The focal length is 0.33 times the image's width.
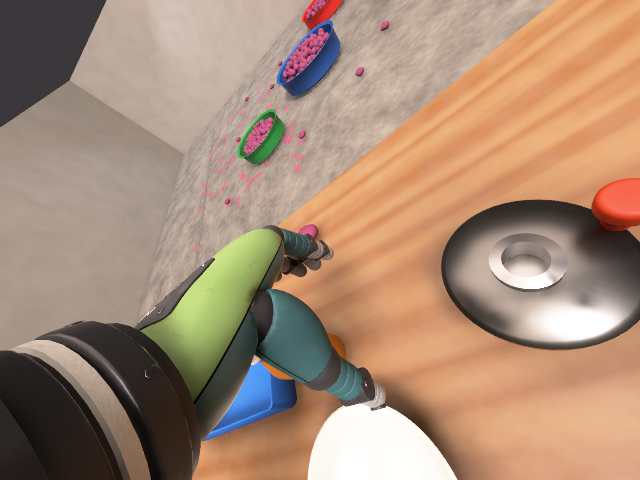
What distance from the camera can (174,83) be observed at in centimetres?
488.7

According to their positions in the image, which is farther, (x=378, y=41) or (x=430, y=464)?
(x=378, y=41)

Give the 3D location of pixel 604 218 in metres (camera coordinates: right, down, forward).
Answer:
(0.178, -0.013, 0.144)

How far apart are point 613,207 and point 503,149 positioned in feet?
0.622

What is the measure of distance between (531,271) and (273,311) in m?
0.211

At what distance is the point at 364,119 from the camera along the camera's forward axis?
182.9 centimetres

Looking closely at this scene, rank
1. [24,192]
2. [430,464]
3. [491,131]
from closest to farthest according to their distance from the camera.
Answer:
[430,464] < [491,131] < [24,192]

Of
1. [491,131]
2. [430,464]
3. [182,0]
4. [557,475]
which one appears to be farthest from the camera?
[182,0]

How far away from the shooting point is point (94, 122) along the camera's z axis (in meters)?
4.402

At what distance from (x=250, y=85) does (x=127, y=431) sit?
563.2 centimetres

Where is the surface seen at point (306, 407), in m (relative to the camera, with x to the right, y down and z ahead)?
(-0.019, 0.230, 0.316)

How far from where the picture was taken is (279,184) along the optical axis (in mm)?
2255

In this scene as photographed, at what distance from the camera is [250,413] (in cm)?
36.7

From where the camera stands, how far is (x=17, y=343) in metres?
2.282

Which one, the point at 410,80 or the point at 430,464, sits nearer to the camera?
the point at 430,464

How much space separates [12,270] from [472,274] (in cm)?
421.3

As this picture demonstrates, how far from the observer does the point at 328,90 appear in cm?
241.1

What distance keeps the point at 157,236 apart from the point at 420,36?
4.605m

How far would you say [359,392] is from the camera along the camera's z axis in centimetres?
12.5

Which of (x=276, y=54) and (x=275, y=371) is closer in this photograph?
(x=275, y=371)

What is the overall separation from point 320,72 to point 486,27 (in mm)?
1579

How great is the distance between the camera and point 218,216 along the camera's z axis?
2.885 meters

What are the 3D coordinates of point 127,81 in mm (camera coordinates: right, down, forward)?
(-3917, -3225, 4692)
